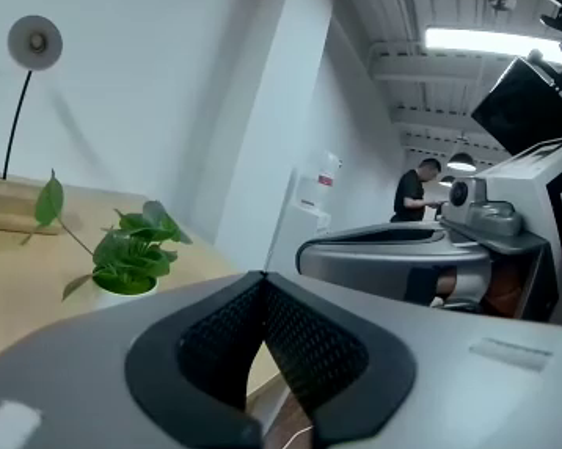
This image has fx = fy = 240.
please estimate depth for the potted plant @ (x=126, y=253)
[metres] I'd say 0.274 m.
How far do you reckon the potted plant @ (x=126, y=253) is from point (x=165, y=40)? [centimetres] About 103.6 cm apart.
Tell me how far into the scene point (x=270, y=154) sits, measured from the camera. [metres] I'd say 1.264 m.
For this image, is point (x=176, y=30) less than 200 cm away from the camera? Yes
